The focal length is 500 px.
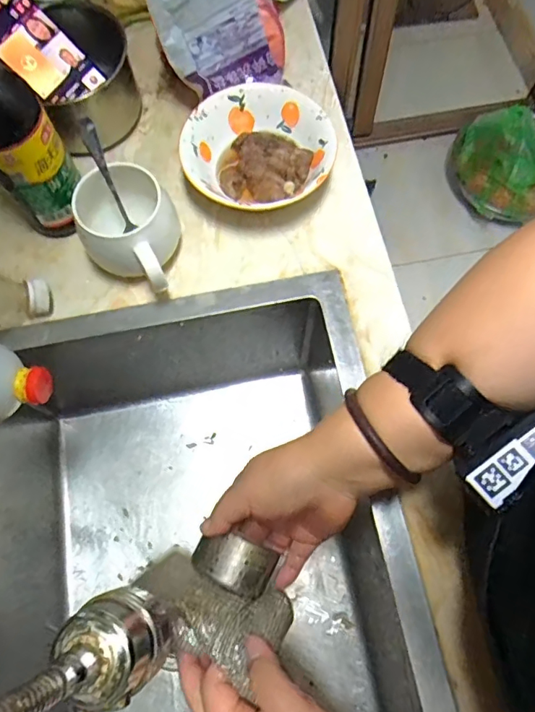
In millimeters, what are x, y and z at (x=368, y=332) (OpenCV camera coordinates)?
(96, -22, 478)

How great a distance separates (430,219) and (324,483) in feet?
3.81

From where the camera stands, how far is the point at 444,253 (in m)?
1.38

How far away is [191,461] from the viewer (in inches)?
25.37

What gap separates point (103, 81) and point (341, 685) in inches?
27.49

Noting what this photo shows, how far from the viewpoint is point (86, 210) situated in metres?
0.46

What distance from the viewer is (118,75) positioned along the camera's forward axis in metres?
0.52

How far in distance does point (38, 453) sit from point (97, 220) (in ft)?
0.97

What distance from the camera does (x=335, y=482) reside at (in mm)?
343

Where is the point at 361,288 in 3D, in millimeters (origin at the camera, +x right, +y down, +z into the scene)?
(92, -66, 489)

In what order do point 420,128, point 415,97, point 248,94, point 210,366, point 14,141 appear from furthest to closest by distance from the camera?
point 415,97 → point 420,128 → point 210,366 → point 248,94 → point 14,141

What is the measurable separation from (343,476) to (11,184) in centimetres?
37.2

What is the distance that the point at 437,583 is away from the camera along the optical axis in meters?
0.40

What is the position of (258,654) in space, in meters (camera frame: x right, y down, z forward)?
(-0.006, 0.199, 0.335)

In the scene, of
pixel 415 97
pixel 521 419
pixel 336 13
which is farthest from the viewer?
pixel 415 97

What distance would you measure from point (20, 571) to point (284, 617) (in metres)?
0.29

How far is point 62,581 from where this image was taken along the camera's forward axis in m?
0.58

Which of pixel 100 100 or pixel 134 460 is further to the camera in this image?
pixel 134 460

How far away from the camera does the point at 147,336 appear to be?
497mm

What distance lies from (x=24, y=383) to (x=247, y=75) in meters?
0.37

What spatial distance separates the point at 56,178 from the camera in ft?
1.48

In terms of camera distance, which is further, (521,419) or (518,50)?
(518,50)

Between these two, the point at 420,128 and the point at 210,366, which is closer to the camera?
the point at 210,366
